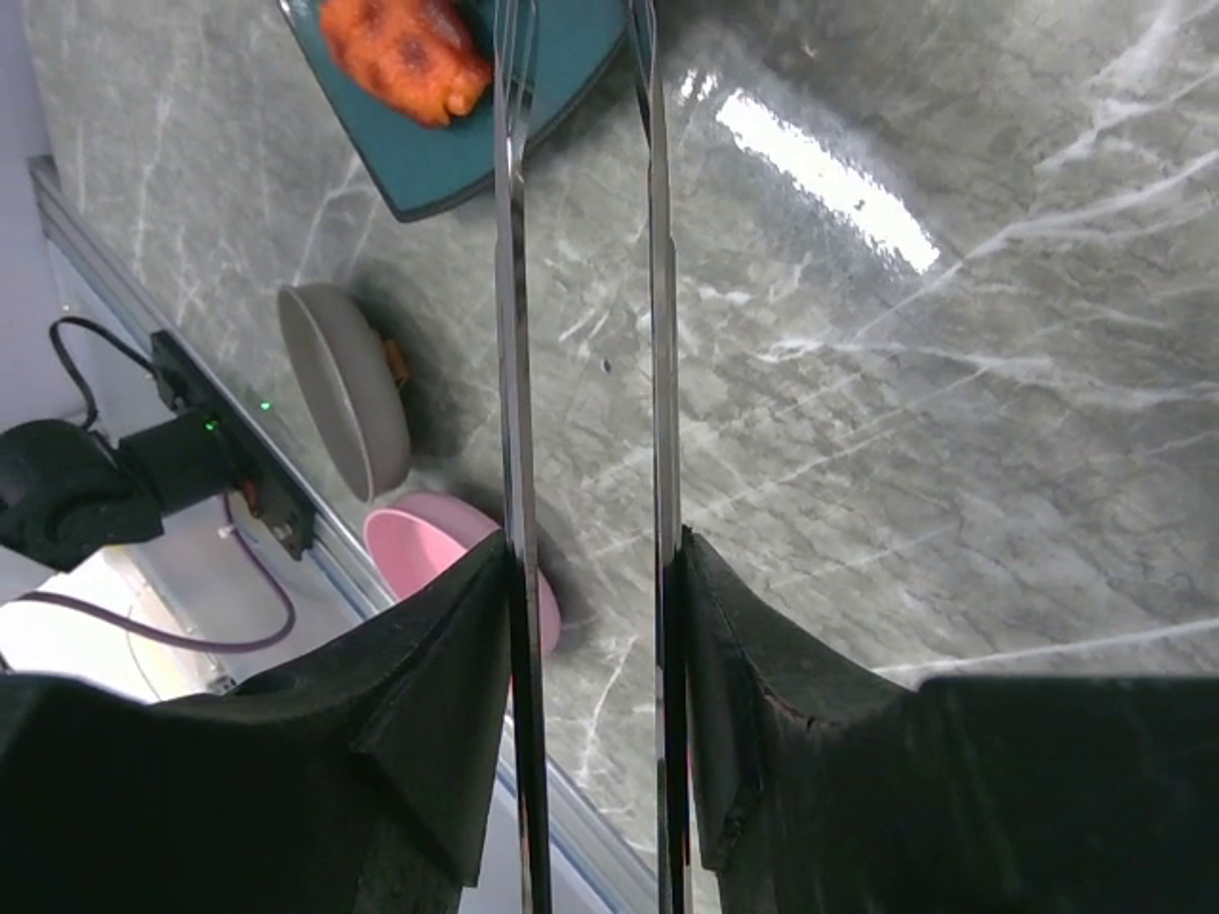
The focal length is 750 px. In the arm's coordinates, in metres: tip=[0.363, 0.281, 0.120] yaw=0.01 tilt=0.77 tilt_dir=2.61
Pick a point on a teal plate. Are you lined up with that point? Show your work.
Teal plate: at (425, 170)
Where the gripper would land, going straight down: (836, 382)
Offset right in the image ~ -0.152 m
Offset up in the image ~ 0.047 m
Image right, in the arm's axes = (cos(yaw), sin(yaw)) = (cos(0.01), sin(0.01)) = (1.000, 0.010)
Image up, in the arm's axes = (-sin(yaw), cos(yaw)) = (-0.010, 1.000)
Move = offset right * image right + offset up * image up = -0.152 * (1.000, 0.010) + 0.047 * (-0.010, 1.000) = (-0.152, 0.045) m
New position = tip + move = (0.363, 0.281) + (-0.152, 0.045) = (0.211, 0.326) m
Distance to move = sqrt((-0.152)**2 + 0.045**2) = 0.159 m
Lined up (within 0.02 m)? 0.159 >= 0.02, so no
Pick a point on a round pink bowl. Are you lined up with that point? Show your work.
Round pink bowl: at (442, 528)
Where the gripper would land, going straight down: (836, 382)
Offset right in the image ~ -0.149 m
Offset up in the image ~ -0.098 m
Image right, in the arm's axes = (cos(yaw), sin(yaw)) = (cos(0.01), sin(0.01)) = (1.000, 0.010)
Image up, in the arm's axes = (-sin(yaw), cos(yaw)) = (-0.010, 1.000)
Move = offset right * image right + offset up * image up = -0.149 * (1.000, 0.010) + (-0.098) * (-0.010, 1.000) = (-0.148, -0.099) m
New position = tip + move = (0.363, 0.281) + (-0.148, -0.099) = (0.215, 0.182) m
Distance to move = sqrt((-0.148)**2 + (-0.099)**2) = 0.178 m
Lined up (within 0.02 m)? 0.178 >= 0.02, so no
